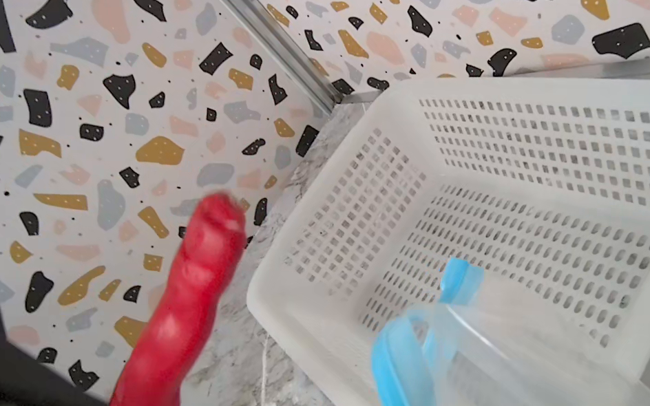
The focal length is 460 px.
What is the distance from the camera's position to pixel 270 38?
0.810 m

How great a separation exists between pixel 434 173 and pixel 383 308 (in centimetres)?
15.7

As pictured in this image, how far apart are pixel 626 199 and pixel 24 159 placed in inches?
27.82

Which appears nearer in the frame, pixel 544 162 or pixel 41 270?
pixel 544 162

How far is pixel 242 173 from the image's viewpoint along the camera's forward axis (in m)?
0.824

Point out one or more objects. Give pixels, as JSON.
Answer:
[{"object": "light blue zipper", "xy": [402, 375]}]

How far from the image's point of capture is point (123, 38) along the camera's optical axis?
0.733 meters

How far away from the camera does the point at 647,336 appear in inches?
7.25

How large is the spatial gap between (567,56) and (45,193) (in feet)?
2.223

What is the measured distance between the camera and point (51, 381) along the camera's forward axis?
0.206m

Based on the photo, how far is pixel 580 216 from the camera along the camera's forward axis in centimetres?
35.5

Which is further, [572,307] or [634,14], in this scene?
[634,14]

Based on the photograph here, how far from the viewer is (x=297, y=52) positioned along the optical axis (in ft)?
2.716

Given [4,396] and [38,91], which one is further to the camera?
[38,91]

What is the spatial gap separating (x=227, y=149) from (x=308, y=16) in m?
0.236

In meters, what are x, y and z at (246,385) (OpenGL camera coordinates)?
(-0.087, -0.201, -0.563)

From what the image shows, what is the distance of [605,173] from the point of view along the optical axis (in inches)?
12.68

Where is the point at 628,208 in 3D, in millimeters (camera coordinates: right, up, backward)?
(236, -3, -322)
